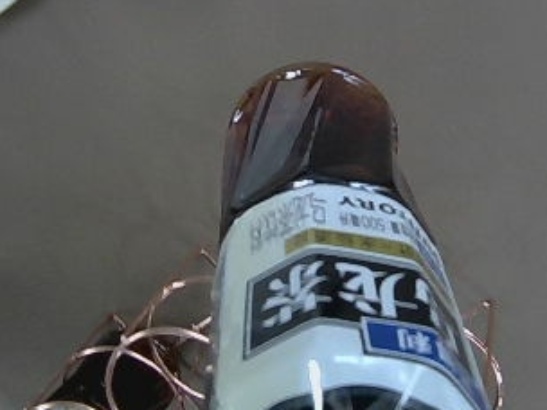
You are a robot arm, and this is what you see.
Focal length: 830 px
1. Checking: how far is the spot at pixel [342, 292] from my camera right now?
18.3 cm
2. camera to the spot at pixel [56, 240] distance pls
54.5 cm
3. Check whether the distance from the camera to the spot at pixel [529, 9] is below 79 cm. Yes or no?
yes
4. Looking at this photo, what's the depth of the spot at pixel [36, 295]?
56.8 cm
5. Which of the two, the spot at pixel [299, 250] or the spot at pixel [414, 18], is further from the camera?
the spot at pixel [414, 18]
6. Tell me how far it is between the spot at pixel [529, 9] and the spot at pixel [36, 295].
36.4 cm
7. At what distance from the camera does the spot at pixel [0, 409] appear?
62.2 cm
8. How far are the spot at pixel [56, 240] and the spot at pixel [0, 409] from each other?
16.0 cm
